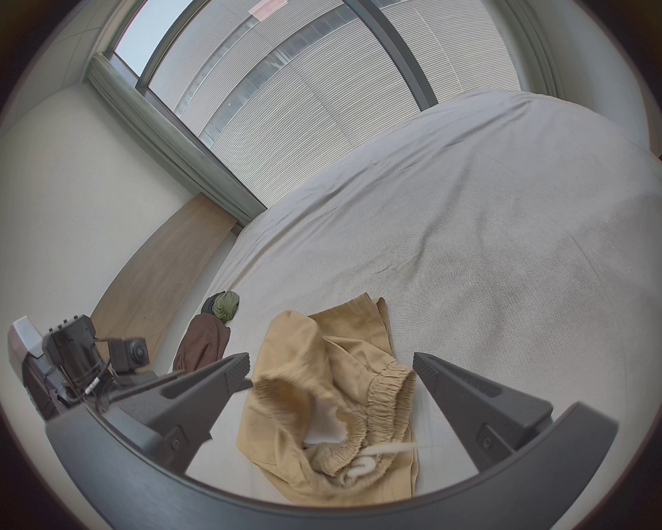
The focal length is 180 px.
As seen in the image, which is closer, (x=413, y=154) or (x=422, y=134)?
(x=413, y=154)

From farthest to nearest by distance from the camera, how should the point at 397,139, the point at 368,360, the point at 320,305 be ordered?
the point at 397,139, the point at 320,305, the point at 368,360

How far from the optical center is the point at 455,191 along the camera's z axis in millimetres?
263

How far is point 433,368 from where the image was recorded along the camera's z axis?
70mm

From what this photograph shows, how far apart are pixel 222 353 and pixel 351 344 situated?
41.6 centimetres

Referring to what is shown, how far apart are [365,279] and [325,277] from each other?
9.3 centimetres

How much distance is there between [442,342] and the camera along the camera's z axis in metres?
0.156

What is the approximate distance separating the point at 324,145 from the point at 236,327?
115.7 centimetres

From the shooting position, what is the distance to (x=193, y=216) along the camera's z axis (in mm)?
1066

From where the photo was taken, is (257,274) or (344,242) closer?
(344,242)

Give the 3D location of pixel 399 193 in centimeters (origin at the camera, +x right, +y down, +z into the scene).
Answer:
(15.3, -15.9, 36.4)

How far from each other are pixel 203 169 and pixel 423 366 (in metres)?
1.519

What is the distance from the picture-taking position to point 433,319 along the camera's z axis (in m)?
0.176

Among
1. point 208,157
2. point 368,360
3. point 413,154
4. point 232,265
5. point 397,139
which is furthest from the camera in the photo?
point 208,157

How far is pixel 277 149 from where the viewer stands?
1067mm

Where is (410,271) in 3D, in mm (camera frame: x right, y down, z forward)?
(109, 9, 233)

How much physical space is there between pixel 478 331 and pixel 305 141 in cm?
129.2

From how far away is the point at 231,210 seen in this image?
127.7 centimetres

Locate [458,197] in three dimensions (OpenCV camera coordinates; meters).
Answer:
(0.217, -0.114, 0.251)

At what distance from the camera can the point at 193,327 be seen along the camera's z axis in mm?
512

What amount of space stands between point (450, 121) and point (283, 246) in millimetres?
736

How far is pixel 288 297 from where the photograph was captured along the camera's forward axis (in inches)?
15.01

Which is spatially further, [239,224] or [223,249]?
[239,224]
